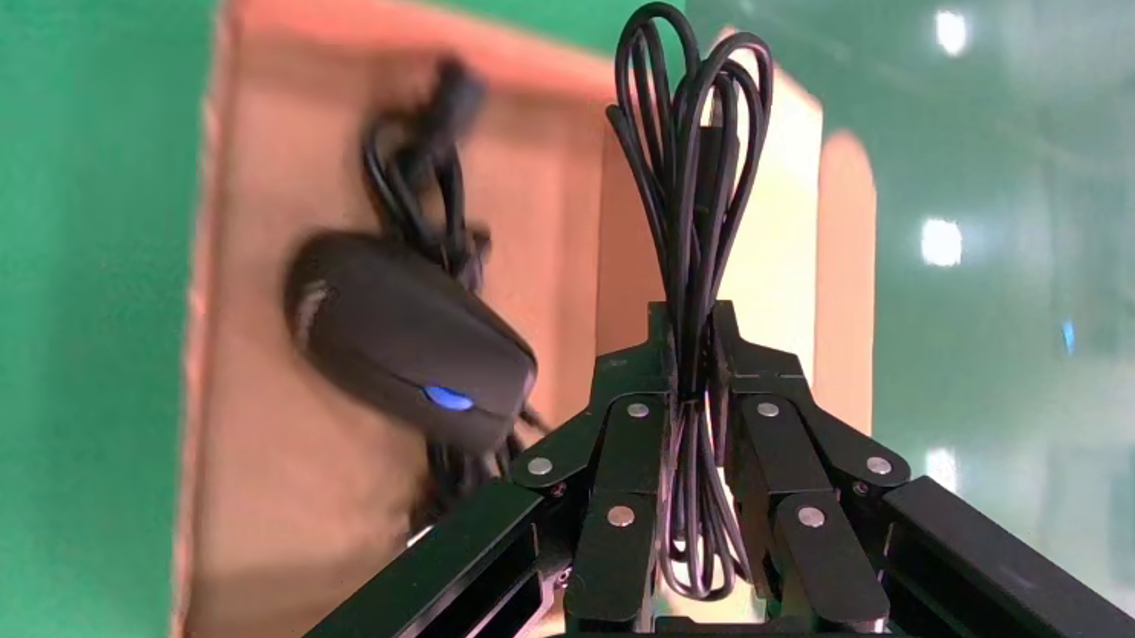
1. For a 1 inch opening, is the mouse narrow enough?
no
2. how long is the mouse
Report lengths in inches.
4.1 inches
